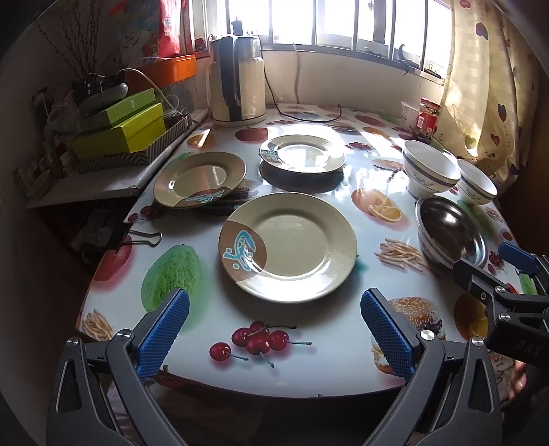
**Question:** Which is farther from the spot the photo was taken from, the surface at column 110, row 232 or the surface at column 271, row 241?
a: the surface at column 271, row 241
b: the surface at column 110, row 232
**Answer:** b

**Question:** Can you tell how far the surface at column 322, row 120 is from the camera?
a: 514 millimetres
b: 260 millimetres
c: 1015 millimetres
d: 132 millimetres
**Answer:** a

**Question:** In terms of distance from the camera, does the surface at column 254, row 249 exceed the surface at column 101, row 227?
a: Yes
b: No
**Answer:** b

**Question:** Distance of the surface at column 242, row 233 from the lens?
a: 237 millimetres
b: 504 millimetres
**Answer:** a

